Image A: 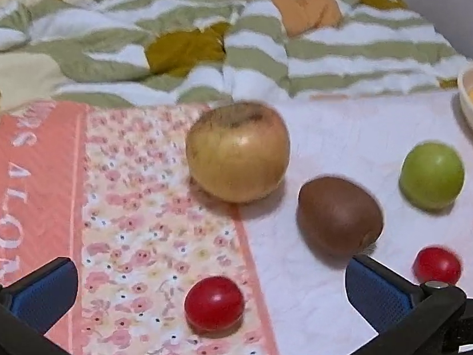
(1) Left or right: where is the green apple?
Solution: Right.
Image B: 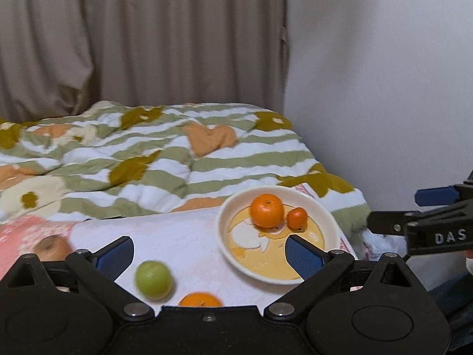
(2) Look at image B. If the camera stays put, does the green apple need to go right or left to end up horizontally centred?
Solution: Right.
